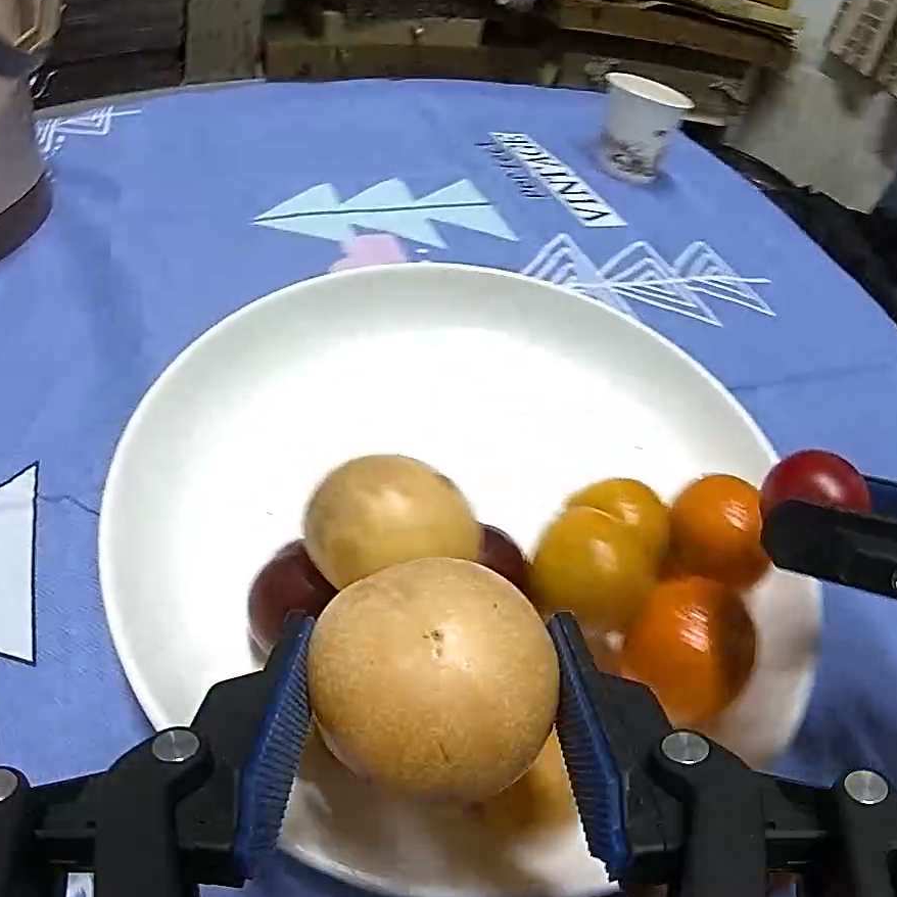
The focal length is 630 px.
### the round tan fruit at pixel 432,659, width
Something like 4.3 centimeters.

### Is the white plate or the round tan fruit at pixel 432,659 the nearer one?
The round tan fruit, by the look of it.

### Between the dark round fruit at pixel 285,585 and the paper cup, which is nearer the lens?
The dark round fruit sits closer.

